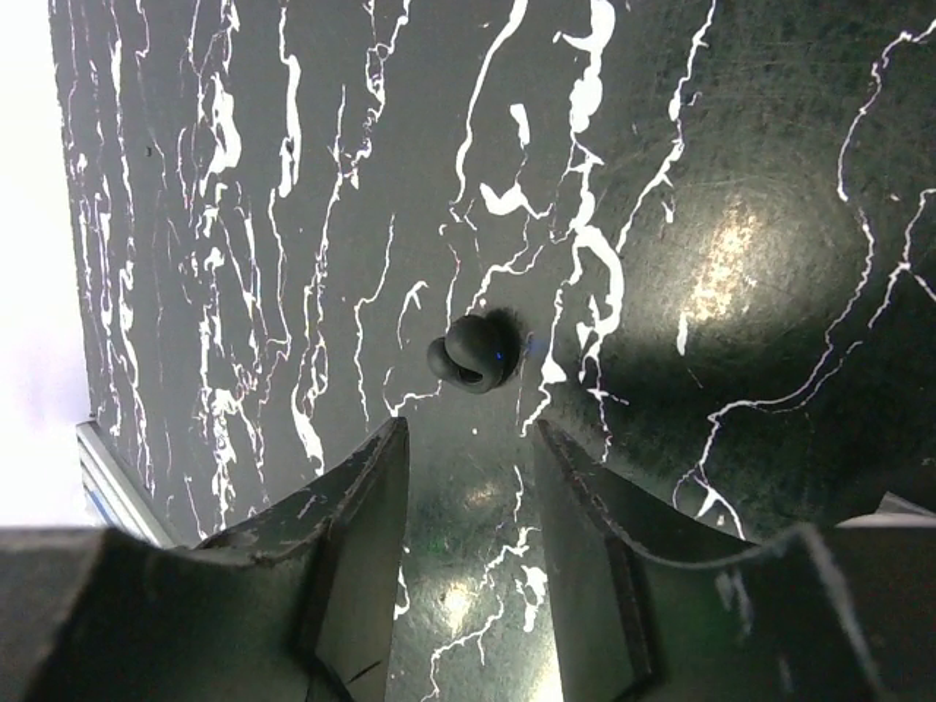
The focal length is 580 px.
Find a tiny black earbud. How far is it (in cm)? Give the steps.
Position in the image: (465, 357)
Edges: (447, 330), (496, 385)
Size in the image = sqrt((496 - 447)^2 + (385 - 330)^2) = 74 px
Real size ≈ 2.2 cm
Depth = focal length * real size / size in the image = 580 * 2.2 / 74 = 17.2 cm
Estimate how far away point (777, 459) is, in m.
0.12
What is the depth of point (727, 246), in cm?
12.3
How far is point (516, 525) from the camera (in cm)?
18.3
